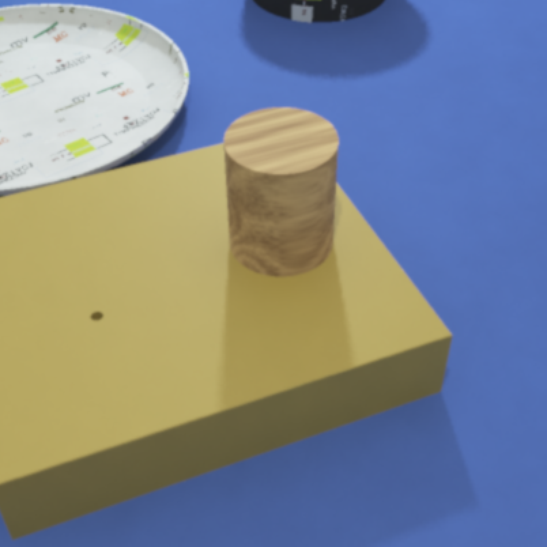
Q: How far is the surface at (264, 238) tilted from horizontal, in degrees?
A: 90
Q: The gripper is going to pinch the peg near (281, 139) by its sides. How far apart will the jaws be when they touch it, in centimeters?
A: 5.4
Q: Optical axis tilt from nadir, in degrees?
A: 47
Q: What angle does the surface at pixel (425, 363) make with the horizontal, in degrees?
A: 90
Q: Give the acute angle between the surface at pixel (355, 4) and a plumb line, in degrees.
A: 5
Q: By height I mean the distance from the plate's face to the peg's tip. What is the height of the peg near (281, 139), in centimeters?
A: 6.4
